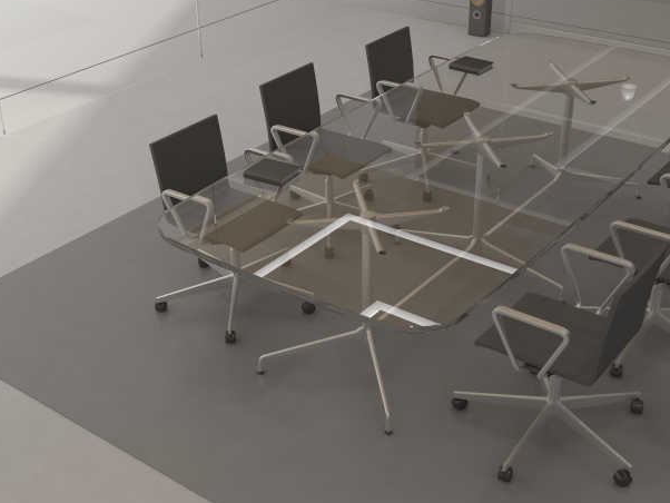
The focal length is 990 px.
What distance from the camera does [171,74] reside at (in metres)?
7.42

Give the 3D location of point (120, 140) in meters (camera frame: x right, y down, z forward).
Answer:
(-1.38, -0.71, 6.32)

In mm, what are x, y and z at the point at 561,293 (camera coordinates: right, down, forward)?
(1035, 190, 4544)

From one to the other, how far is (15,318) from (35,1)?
2682 mm

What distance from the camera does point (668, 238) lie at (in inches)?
149

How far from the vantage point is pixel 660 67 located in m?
5.22

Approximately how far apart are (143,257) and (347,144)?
50.9 inches

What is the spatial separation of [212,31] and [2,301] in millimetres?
3712

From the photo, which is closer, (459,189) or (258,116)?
(459,189)

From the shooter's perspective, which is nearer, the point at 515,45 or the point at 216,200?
the point at 216,200

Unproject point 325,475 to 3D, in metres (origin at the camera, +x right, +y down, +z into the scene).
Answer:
(-0.03, 0.81, 3.60)

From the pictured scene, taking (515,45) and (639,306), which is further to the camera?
(515,45)

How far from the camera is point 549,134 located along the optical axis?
447cm

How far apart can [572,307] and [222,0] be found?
4.87 m

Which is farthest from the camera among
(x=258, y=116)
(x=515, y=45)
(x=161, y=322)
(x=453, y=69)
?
(x=258, y=116)

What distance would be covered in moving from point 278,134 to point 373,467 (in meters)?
2.01

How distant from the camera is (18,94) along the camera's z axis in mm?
6432

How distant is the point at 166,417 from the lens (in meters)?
3.89

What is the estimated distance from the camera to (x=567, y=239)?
509cm

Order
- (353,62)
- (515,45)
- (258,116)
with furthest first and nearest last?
(353,62) > (258,116) > (515,45)

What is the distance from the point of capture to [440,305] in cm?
325

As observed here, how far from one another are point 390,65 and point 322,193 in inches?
72.0

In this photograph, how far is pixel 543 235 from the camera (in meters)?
3.65
